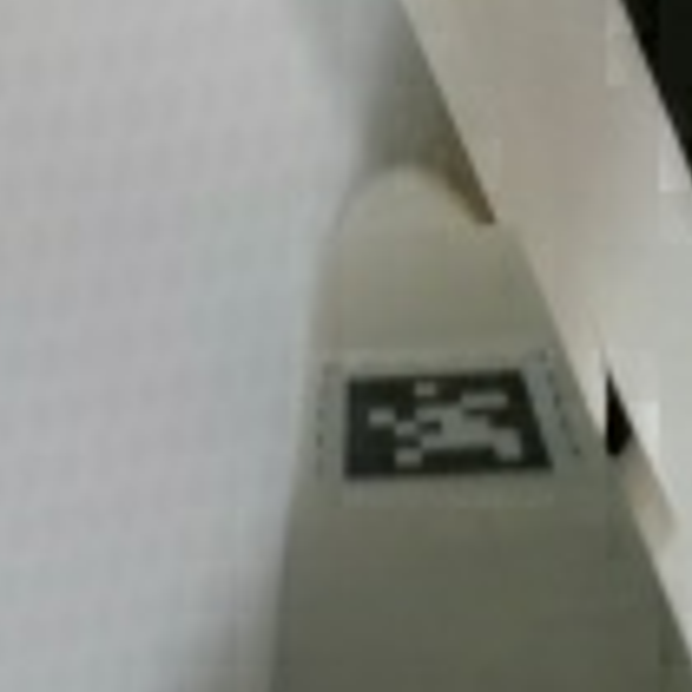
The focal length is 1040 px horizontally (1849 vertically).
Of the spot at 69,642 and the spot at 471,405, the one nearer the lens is the spot at 471,405.
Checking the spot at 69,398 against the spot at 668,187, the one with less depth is the spot at 668,187.
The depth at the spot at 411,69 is 7.3 inches.
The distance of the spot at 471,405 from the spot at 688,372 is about 3.0 inches.
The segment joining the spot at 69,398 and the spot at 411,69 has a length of 2.8 inches.
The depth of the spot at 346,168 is 7.4 inches.
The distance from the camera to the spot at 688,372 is 6.6 inches.
